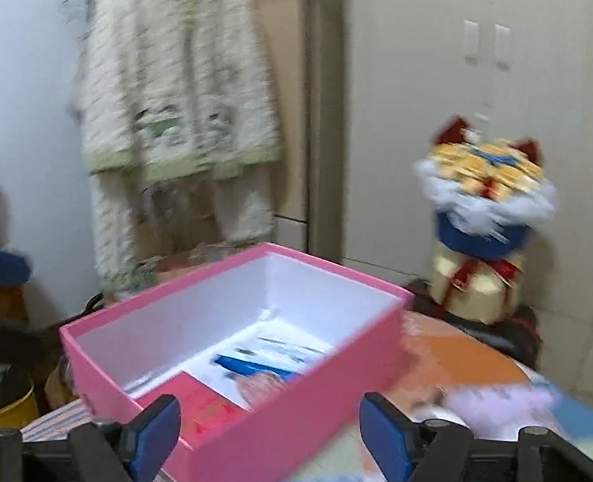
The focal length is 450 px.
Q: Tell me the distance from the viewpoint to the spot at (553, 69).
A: 83.6 centimetres
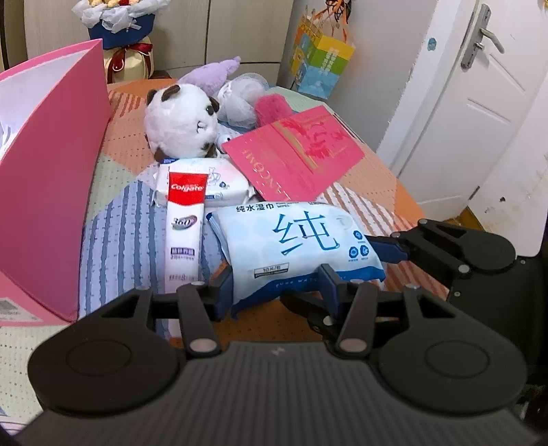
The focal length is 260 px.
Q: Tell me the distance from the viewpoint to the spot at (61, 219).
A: 13.1 centimetres
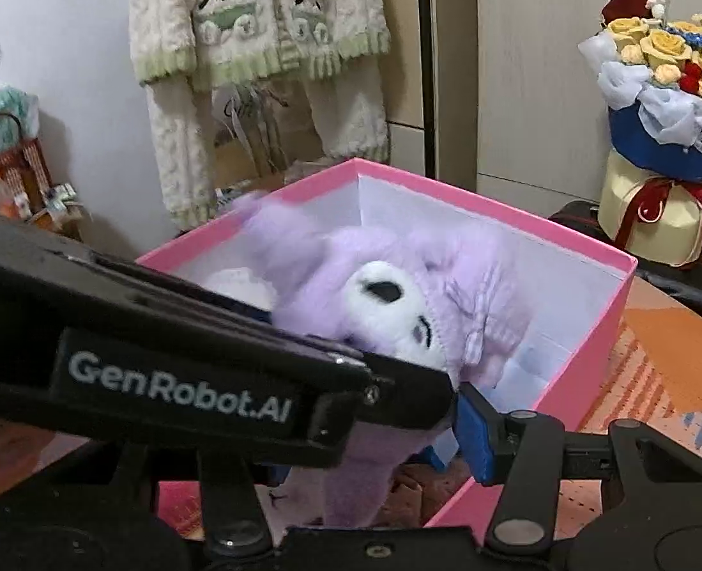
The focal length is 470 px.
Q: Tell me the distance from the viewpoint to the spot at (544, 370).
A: 28.2 centimetres
